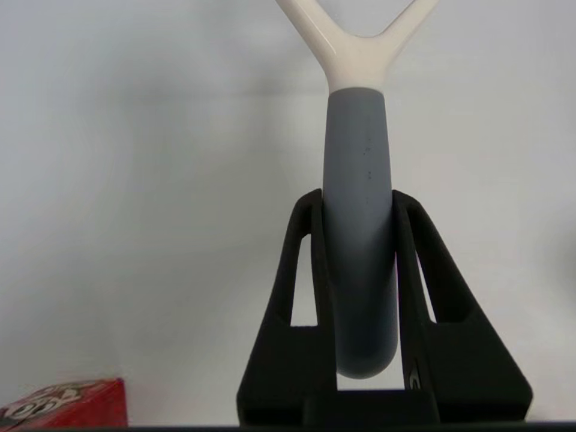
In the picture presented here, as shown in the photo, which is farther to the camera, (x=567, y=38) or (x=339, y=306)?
(x=567, y=38)

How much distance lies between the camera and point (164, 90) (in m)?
0.241

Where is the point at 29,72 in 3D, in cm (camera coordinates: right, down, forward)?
(-15.3, -8.6, 25.0)

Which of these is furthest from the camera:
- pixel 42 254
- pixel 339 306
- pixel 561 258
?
pixel 42 254

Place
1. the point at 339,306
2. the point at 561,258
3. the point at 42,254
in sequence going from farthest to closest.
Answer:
the point at 42,254 → the point at 561,258 → the point at 339,306

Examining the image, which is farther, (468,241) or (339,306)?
(468,241)

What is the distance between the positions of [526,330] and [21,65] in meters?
0.335

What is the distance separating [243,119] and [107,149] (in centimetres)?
8.2

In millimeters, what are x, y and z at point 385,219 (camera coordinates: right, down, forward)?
(29, 1, 112)

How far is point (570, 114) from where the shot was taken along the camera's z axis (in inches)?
8.43

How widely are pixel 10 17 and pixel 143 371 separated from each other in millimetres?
227

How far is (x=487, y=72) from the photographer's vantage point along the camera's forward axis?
0.222m

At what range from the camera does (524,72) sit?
0.220 m

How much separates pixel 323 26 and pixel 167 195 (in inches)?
5.67

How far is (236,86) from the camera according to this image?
23.6 cm

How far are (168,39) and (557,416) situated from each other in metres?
0.315

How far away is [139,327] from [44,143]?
122 millimetres

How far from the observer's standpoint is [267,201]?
22.7cm

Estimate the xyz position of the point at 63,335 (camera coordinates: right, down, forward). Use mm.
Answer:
(-125, 67, 230)

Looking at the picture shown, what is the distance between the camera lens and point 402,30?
130mm

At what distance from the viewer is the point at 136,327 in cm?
22.7

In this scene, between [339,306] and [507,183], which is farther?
[507,183]

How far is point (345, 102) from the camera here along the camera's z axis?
0.121 meters
